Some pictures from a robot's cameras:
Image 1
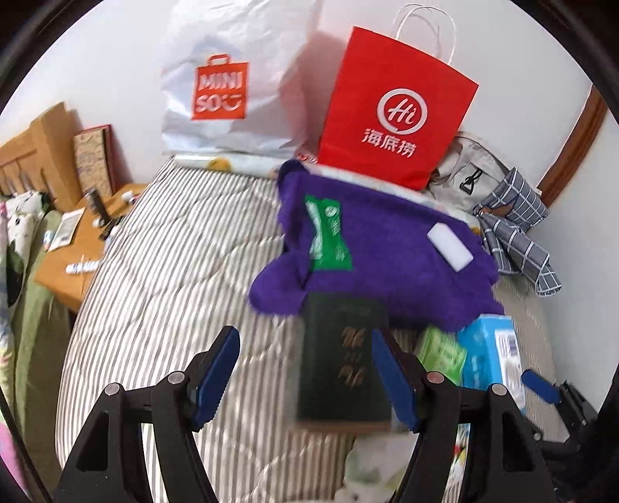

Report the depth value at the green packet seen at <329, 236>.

Approximately 305 mm.

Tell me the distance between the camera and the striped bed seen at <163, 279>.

Approximately 241 mm.

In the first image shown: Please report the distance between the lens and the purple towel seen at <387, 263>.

Approximately 313 mm.

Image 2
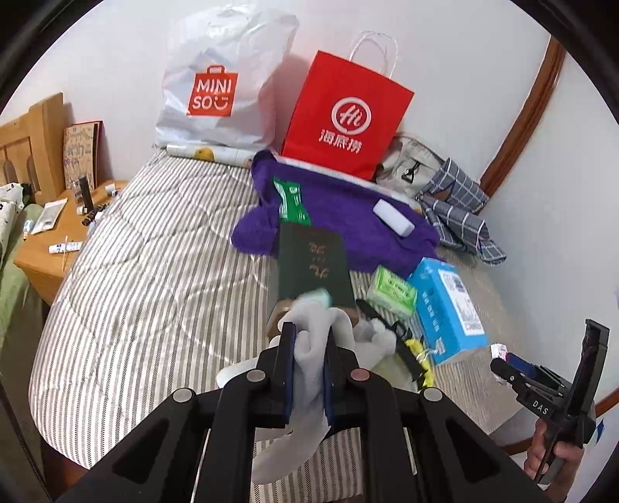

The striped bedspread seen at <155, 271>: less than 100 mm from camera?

Nope.

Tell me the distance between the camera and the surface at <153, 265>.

Approximately 243 mm.

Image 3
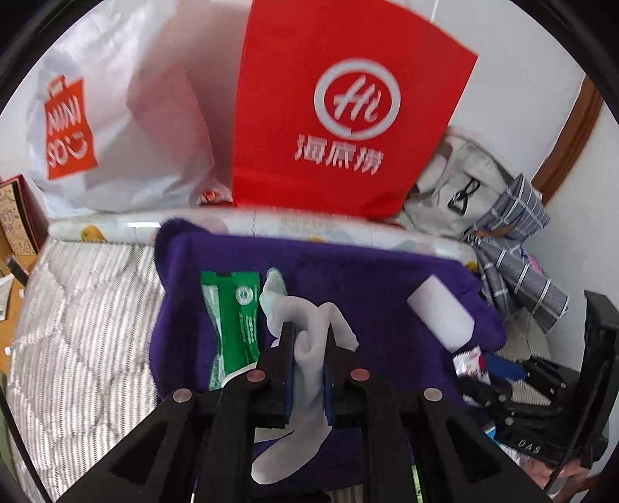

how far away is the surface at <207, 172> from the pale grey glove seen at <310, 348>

Approximately 239 mm.

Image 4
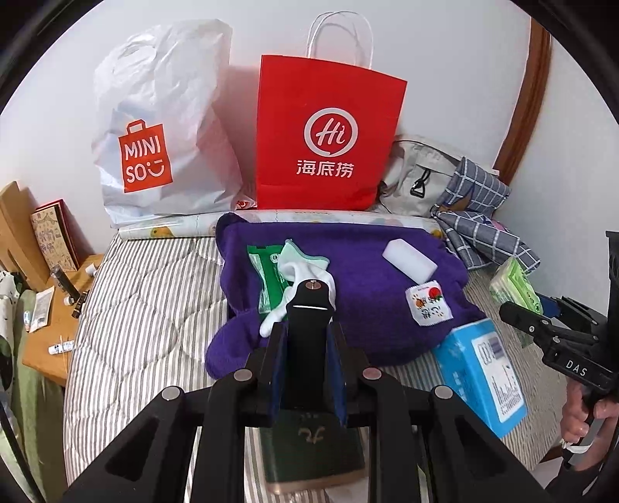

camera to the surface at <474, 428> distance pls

Approximately 46 mm.

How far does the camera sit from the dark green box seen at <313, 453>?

Approximately 139 mm.

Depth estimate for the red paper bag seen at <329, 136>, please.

Approximately 327 mm.

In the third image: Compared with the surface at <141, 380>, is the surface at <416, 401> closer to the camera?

Yep.

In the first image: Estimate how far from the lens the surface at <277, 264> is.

Approximately 238 mm.

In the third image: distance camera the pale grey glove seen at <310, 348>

Approximately 101 mm.

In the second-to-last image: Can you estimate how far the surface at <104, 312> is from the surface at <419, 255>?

Approximately 343 mm.

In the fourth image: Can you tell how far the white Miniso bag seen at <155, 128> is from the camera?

Approximately 221 mm.

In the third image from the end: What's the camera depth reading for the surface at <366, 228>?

Approximately 423 mm.

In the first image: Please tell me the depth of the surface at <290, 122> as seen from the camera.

Approximately 318 mm.

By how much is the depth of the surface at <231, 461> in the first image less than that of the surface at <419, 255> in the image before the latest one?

98 mm.

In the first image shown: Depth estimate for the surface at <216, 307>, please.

Approximately 241 mm.

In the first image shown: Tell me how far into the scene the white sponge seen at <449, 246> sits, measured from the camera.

Approximately 324 mm.

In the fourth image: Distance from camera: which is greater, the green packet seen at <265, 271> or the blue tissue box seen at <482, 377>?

The green packet.

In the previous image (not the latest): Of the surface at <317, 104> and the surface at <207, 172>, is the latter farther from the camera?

Yep.

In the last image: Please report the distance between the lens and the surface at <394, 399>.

Approximately 64 mm.

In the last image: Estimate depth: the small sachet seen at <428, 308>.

Approximately 300 mm.

